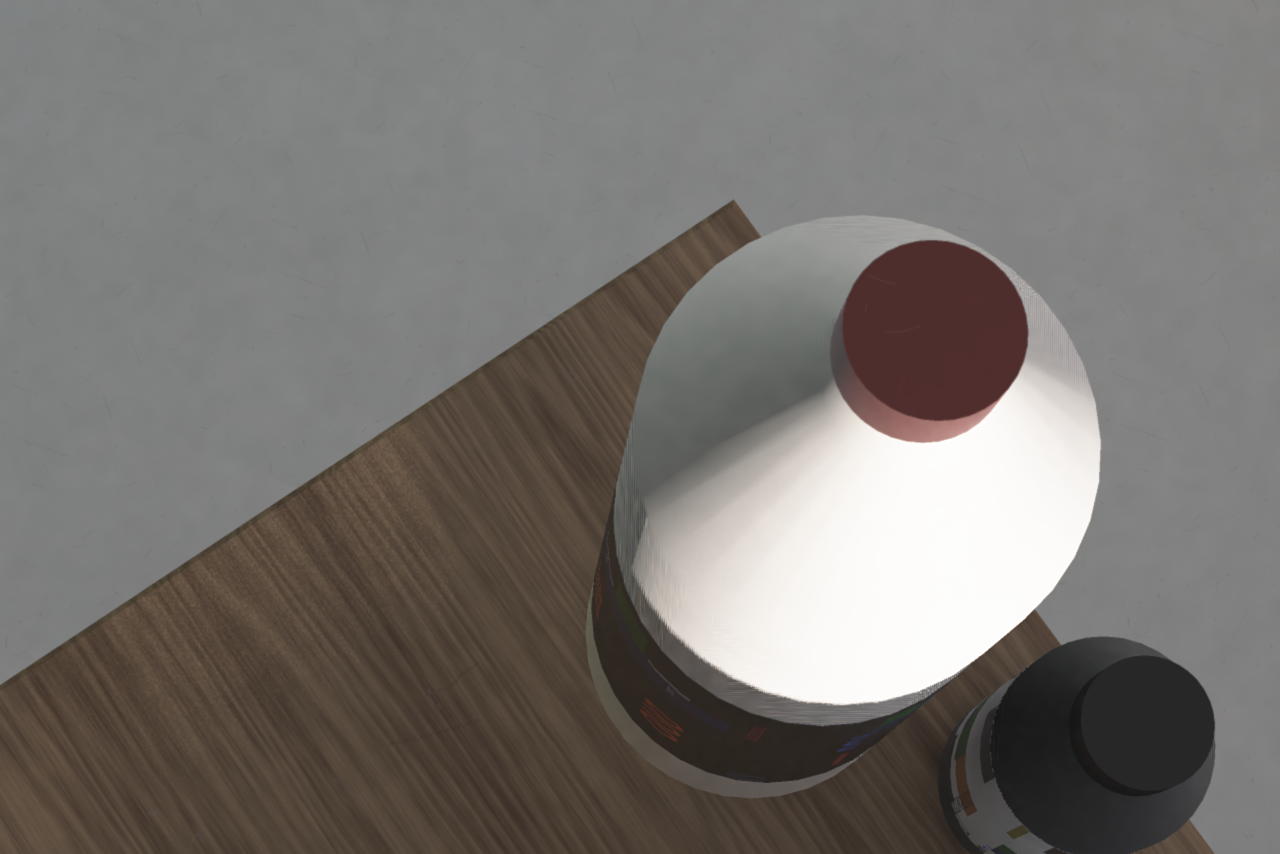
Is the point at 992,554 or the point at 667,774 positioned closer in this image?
the point at 992,554

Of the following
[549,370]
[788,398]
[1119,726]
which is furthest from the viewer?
[549,370]

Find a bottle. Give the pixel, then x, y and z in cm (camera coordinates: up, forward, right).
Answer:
(1080, 754), at (-7.3, 62.0, 9.8)

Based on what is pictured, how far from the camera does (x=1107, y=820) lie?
63.6cm

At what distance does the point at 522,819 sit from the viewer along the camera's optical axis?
731 mm

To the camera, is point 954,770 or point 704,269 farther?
point 704,269

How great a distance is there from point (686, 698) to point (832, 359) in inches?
6.75

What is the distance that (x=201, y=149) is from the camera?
162.4 cm

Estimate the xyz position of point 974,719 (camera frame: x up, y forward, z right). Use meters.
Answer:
(-0.074, 0.702, 0.085)

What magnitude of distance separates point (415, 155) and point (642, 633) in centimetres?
106.3

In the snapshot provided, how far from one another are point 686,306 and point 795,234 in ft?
0.080

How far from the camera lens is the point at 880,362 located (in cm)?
44.2

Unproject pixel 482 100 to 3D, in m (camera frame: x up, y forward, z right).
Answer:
(0.193, 1.641, -0.093)

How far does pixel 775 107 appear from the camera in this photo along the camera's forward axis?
165.1 cm

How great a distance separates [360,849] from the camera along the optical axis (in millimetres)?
727

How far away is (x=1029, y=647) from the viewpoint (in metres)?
0.750

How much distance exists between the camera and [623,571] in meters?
0.585

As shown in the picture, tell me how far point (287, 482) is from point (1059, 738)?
996mm
